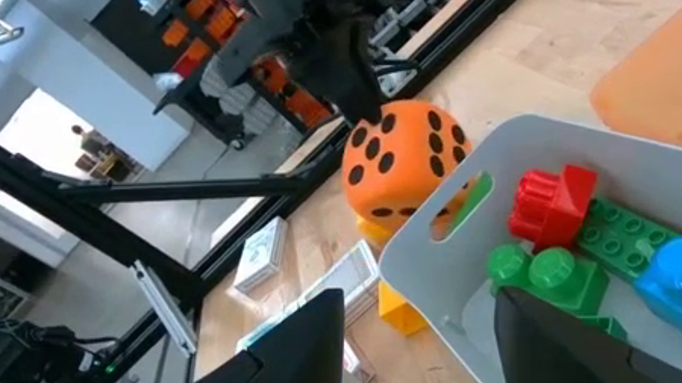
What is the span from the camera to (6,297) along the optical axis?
4782 mm

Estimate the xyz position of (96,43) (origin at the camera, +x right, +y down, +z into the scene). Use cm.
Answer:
(-220.1, -133.0, 462.8)

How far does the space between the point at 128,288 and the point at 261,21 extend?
3908mm

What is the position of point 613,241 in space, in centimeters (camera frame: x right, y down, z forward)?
(15.0, 2.8, 25.9)

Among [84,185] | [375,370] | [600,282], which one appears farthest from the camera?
[84,185]

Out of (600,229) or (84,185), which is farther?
(84,185)

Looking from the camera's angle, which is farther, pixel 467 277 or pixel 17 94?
pixel 17 94

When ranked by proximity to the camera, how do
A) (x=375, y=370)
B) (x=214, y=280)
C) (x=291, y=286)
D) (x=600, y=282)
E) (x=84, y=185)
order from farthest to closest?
(x=214, y=280)
(x=84, y=185)
(x=291, y=286)
(x=375, y=370)
(x=600, y=282)

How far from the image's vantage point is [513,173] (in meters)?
0.319

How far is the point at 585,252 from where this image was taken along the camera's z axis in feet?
0.901

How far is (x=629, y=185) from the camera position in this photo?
0.252 metres

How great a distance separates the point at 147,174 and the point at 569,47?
5.057 metres

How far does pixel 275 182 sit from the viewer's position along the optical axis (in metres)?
0.669

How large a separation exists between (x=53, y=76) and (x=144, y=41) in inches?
40.08

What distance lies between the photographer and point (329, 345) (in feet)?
0.272

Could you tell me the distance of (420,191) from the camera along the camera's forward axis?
36.2 centimetres

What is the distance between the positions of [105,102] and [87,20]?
711mm

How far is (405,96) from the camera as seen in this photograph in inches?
25.35

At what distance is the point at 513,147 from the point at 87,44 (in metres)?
5.080

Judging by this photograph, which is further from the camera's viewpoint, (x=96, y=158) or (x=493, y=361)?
(x=96, y=158)

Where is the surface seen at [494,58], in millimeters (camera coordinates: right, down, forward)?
(175, -150, 555)

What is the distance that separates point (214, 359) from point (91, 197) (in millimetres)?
258

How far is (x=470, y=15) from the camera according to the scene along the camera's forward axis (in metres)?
0.648
